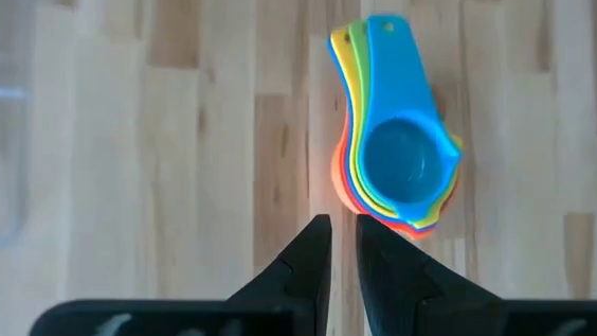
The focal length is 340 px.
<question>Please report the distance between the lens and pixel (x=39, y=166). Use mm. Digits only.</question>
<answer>262</answer>
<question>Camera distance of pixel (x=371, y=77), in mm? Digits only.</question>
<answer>219</answer>
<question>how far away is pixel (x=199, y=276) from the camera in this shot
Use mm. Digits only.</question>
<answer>265</answer>
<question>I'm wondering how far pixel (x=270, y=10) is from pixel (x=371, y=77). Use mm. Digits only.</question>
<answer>120</answer>
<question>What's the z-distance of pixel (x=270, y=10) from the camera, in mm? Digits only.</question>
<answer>284</answer>
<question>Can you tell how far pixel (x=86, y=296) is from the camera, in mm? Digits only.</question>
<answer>258</answer>
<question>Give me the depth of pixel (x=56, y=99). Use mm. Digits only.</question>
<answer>267</answer>
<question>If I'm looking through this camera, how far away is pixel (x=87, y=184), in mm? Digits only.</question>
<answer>264</answer>
